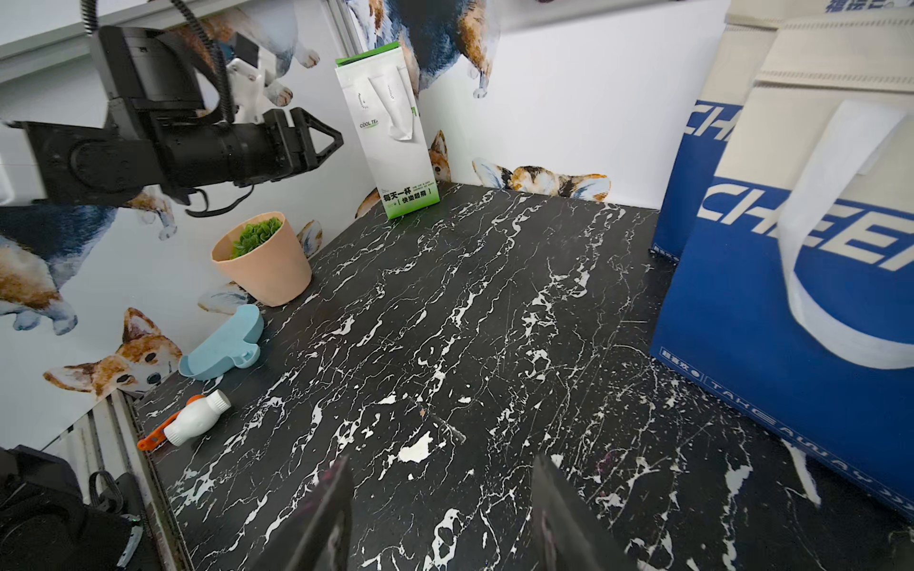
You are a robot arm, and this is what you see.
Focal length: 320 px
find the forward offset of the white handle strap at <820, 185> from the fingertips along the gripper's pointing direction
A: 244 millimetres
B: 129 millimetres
B

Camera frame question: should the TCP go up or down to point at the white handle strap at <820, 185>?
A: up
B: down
A

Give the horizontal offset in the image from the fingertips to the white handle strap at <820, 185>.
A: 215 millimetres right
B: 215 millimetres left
A

